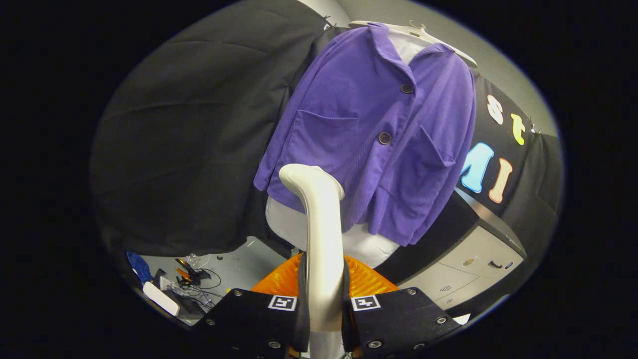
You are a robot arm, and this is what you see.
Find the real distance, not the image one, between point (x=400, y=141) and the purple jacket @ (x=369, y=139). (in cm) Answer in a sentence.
Going straight from point (x=400, y=141) to the purple jacket @ (x=369, y=139) covers 5.0 centimetres.
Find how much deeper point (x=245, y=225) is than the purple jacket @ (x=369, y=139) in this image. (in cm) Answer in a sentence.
Taking the purple jacket @ (x=369, y=139) as the reference, point (x=245, y=225) is farther away by 74.2 centimetres.
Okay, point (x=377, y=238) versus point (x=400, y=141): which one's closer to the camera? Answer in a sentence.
In the comparison between point (x=377, y=238) and point (x=400, y=141), the closer to the camera is point (x=400, y=141).
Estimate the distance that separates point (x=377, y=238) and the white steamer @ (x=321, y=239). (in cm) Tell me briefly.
Straight-line distance, point (x=377, y=238) to the white steamer @ (x=321, y=239): 19.6 centimetres.
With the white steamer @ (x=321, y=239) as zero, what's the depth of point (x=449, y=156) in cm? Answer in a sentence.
With the white steamer @ (x=321, y=239) set to zero depth, point (x=449, y=156) sits at 11.3 centimetres.
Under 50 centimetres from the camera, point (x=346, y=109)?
yes
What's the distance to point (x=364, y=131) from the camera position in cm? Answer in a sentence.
Measured from the camera, point (x=364, y=131) is 25.1 centimetres away.
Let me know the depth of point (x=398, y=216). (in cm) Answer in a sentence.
Relative to the camera, point (x=398, y=216) sits at a depth of 26.7 centimetres.
